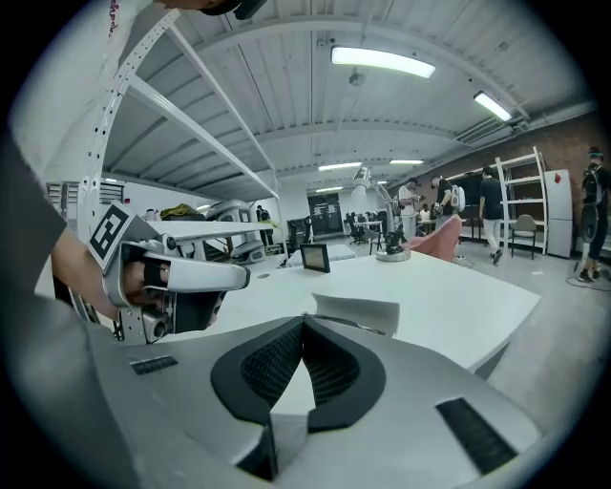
Estimate the distance between the camera and pixel [199, 266]. Reply in plain English. -> 0.08 metres from the camera.
Next: pixel [213, 208] or pixel [305, 139], which is closer to the camera? Reply in plain English. -> It's pixel [213, 208].
Nearer to camera: pixel [415, 130], or pixel [400, 149]? Reply in plain English. -> The nearer one is pixel [415, 130].
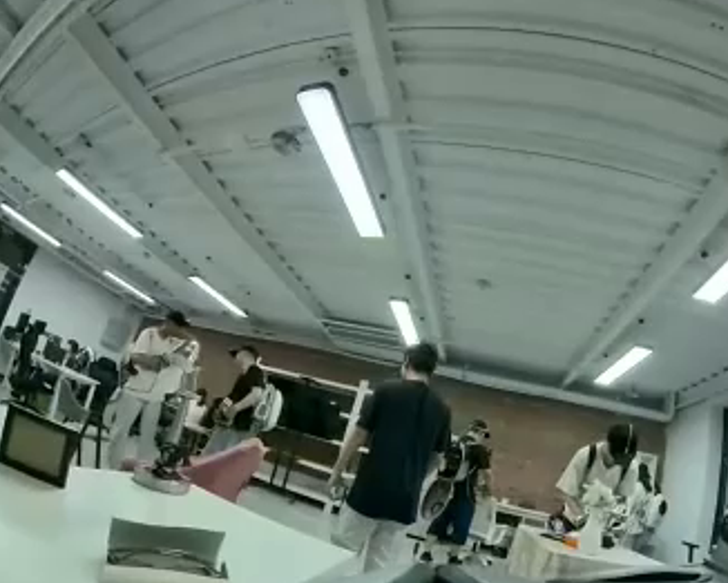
Estimate the distance between the camera and pixel [347, 155]. Reply in plain English. -> 2.05 metres from the camera.
Next: pixel [514, 88] or pixel [284, 581], which is closer to the camera? Reply in plain English. -> It's pixel [284, 581].
Nearer to camera: pixel [579, 159], or pixel [461, 266]? Reply in plain English. -> The nearer one is pixel [579, 159].
